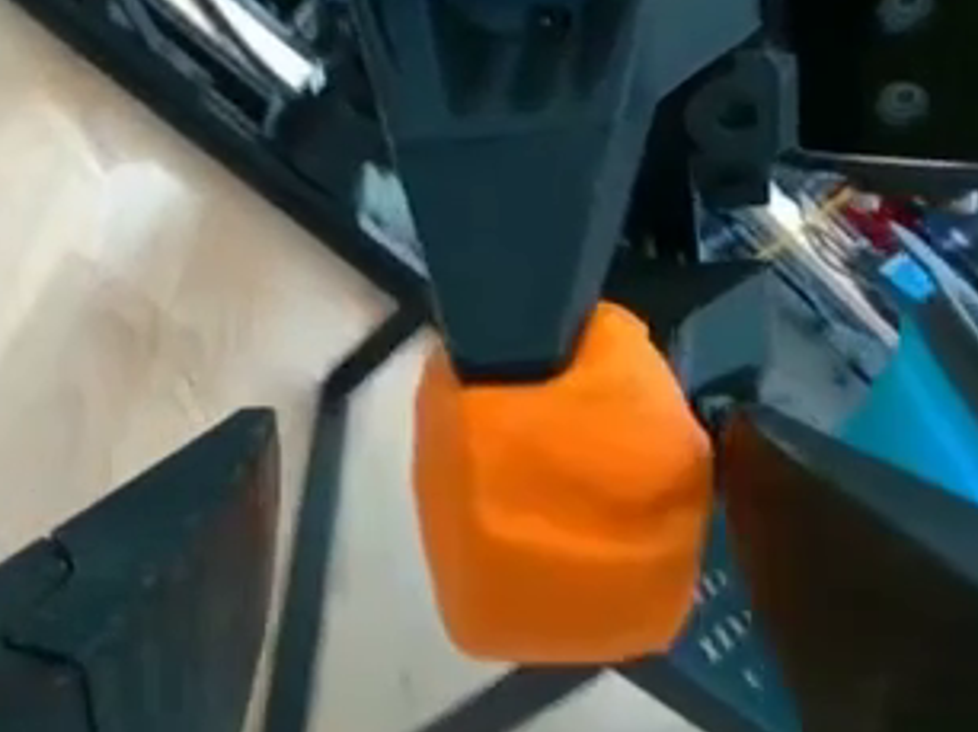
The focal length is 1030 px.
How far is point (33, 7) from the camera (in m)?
0.478
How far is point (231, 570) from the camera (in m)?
0.085
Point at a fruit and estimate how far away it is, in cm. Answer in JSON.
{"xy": [560, 487], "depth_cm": 10.7}
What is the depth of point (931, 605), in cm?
7.0
